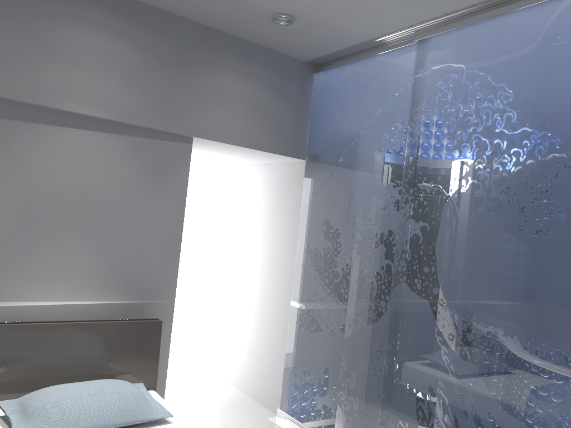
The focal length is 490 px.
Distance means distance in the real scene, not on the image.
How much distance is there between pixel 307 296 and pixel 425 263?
1.12 m

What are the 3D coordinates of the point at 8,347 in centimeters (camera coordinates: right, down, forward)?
(-142, 69, 254)

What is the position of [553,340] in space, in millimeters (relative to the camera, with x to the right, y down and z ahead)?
(1181, 558, 2175)

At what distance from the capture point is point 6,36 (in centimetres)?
261

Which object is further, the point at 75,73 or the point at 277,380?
the point at 277,380

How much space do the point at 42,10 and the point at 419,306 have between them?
2649 mm

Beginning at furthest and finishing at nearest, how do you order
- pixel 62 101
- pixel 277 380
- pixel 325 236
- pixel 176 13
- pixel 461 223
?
pixel 277 380
pixel 325 236
pixel 176 13
pixel 62 101
pixel 461 223

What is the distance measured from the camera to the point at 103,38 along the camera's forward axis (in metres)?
2.91

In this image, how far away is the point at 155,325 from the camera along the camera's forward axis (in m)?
2.99

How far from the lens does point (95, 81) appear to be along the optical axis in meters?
2.89

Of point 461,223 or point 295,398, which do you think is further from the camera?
point 295,398

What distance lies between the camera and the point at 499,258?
2.42m

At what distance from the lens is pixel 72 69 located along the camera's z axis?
111 inches

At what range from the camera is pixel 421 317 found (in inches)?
109

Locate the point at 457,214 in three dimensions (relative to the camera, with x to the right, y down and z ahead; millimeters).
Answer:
(919, 4, 2642)

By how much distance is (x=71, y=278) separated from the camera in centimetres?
291

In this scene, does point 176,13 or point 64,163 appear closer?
point 64,163

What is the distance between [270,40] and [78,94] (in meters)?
1.35

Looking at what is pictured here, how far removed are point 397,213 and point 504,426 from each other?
1.27 metres

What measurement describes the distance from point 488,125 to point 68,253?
2439 mm

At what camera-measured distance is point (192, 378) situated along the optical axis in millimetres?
4501

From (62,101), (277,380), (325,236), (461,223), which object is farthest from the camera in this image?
(277,380)

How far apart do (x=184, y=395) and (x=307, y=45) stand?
291 centimetres
